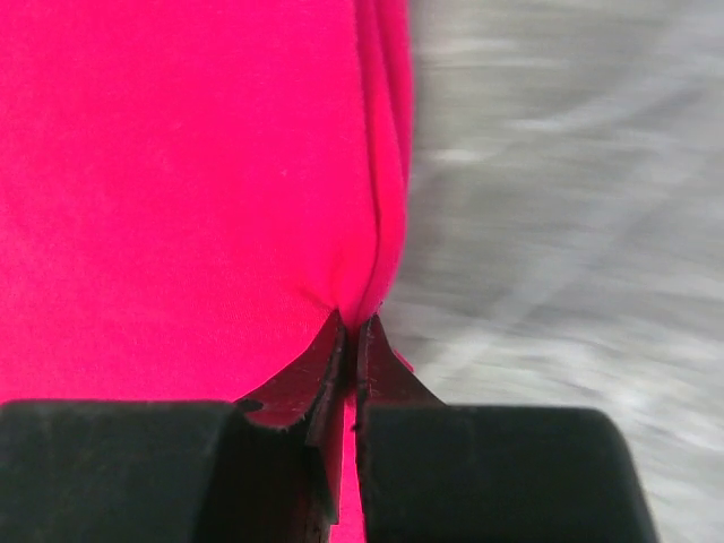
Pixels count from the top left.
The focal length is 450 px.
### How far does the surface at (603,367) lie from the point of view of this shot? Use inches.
6 in

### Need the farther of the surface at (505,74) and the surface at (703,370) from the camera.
the surface at (703,370)

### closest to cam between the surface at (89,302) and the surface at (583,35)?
the surface at (583,35)

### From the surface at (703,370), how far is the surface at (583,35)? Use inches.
5 in

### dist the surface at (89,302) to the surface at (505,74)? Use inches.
6 in

